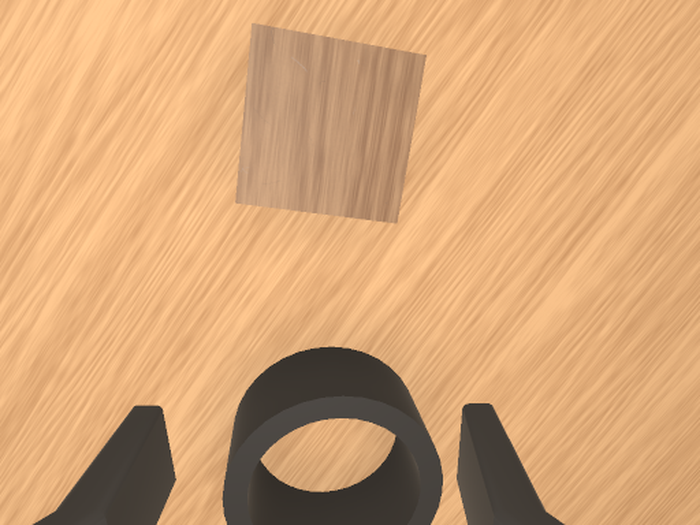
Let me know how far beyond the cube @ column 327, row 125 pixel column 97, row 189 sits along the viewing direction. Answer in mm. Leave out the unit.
50

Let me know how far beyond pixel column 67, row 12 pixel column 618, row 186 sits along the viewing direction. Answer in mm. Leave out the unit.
50

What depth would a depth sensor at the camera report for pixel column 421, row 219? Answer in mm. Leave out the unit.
241

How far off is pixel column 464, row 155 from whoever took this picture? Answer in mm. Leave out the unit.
235

